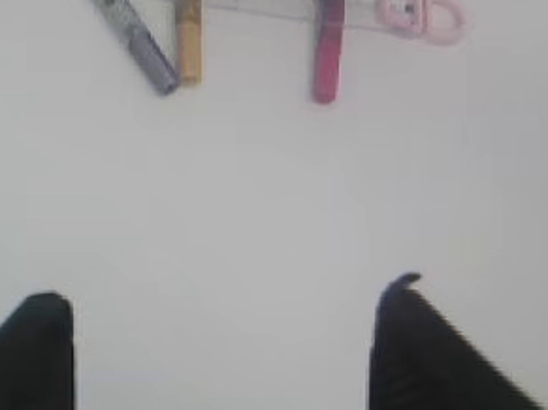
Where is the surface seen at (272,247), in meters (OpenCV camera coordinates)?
(-0.001, 0.020, 0.452)

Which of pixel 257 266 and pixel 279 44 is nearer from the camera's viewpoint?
pixel 257 266

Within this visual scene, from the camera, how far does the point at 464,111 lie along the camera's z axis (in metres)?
0.521

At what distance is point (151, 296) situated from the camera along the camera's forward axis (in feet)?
1.394

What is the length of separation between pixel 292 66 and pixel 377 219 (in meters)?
0.095

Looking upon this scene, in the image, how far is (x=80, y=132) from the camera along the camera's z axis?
17.64 inches

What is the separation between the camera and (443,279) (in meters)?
0.472

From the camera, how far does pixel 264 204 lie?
0.461 m

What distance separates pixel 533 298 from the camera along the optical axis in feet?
1.582

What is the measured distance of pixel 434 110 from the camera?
0.516 metres

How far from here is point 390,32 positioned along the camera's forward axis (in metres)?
0.530

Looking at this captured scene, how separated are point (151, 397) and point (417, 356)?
12.58 inches

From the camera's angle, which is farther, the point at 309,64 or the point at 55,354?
the point at 309,64

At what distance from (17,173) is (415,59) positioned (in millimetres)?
233

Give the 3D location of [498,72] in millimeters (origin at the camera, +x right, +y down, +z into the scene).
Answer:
(129, -77, 540)

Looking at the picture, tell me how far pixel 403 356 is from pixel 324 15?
16.88 inches

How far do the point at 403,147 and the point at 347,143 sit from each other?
32 mm

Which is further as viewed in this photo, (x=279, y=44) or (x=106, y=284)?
(x=279, y=44)

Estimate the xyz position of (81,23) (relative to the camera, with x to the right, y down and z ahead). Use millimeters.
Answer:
(-101, -95, 475)

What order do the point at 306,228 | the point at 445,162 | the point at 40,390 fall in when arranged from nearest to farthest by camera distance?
the point at 40,390, the point at 306,228, the point at 445,162

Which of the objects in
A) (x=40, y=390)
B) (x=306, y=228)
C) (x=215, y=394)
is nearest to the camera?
(x=40, y=390)

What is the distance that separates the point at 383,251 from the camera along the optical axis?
469 millimetres

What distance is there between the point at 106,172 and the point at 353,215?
4.94 inches
